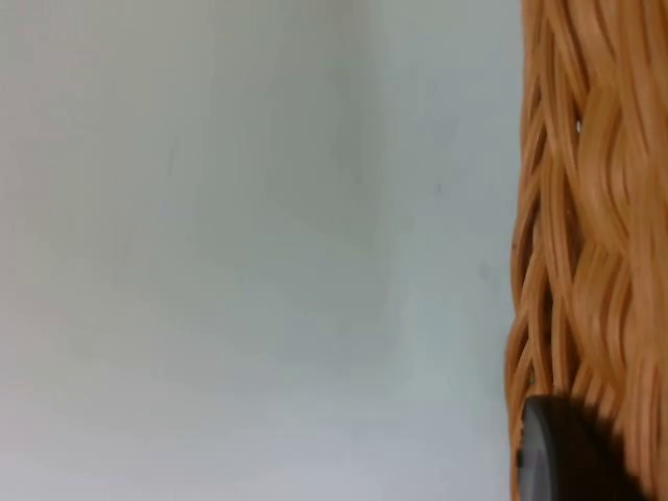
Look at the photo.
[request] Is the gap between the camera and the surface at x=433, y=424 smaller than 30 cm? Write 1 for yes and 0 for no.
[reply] 0
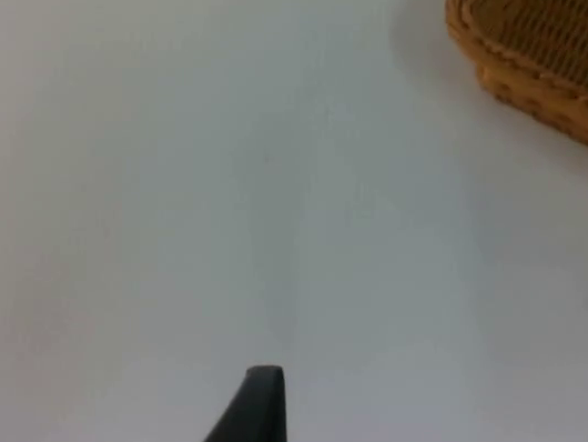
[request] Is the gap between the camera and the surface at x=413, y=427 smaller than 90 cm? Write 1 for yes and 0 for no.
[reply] 1
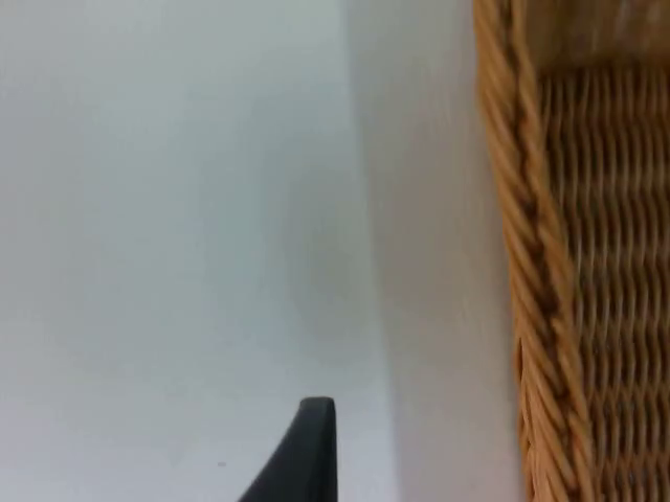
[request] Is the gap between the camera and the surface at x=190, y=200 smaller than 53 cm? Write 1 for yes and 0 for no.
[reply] 1
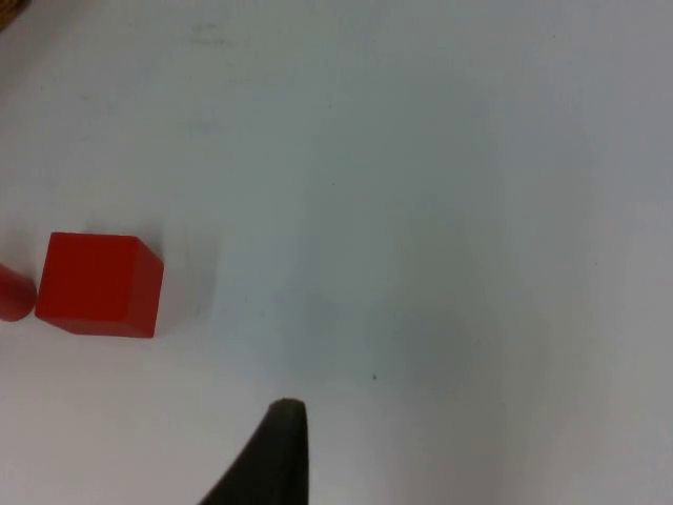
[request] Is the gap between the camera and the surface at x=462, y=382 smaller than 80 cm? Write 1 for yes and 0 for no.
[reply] 1
